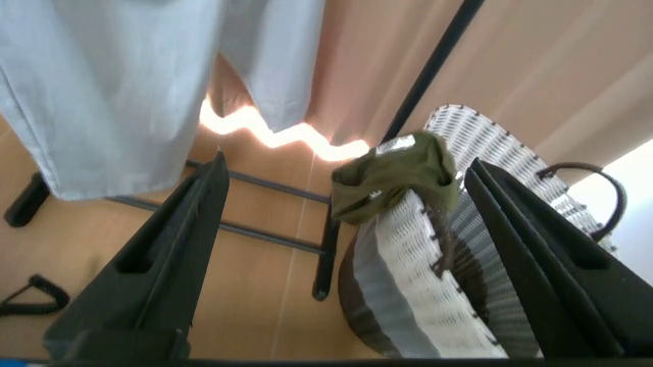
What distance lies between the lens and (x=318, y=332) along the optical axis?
30.38 inches

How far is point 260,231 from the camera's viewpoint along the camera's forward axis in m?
0.840

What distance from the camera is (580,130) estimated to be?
0.833 meters

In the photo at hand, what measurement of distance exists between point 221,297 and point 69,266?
323 mm

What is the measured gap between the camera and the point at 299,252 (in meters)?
0.848

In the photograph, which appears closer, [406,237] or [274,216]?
[406,237]

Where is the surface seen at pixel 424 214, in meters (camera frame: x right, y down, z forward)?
(0.142, 0.043, 0.469)

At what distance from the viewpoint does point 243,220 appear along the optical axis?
84.8 cm

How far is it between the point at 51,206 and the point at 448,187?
33.11 inches

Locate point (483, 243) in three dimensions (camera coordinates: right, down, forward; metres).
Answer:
(0.347, 0.129, 0.722)

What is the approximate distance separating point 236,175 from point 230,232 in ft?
0.538

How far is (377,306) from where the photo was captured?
2.106ft

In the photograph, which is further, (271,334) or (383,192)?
(271,334)

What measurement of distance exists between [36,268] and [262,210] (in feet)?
1.604

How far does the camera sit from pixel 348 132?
3.453ft

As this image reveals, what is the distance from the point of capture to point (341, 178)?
0.552m

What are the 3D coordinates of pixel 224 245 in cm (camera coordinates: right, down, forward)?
(-24.2, 14.9, 80.6)

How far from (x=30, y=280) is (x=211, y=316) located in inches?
14.35

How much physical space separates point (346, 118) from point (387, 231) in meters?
0.548

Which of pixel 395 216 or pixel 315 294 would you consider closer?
pixel 395 216

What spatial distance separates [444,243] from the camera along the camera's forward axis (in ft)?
1.475
